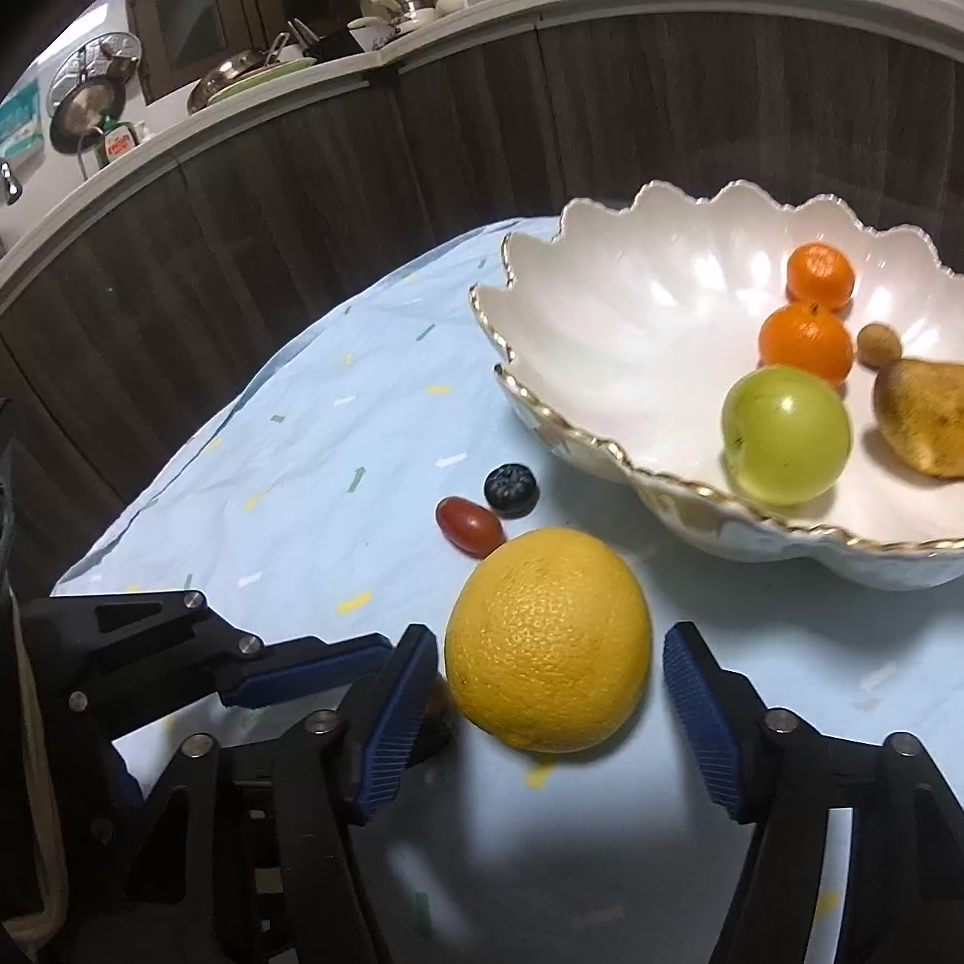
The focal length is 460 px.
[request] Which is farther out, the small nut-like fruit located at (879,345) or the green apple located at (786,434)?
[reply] the small nut-like fruit
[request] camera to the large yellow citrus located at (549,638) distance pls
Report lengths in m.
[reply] 0.095 metres
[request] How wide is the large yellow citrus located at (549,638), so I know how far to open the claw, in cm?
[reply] 5.0 centimetres
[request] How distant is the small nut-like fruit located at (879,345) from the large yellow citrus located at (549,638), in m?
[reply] 0.218 metres
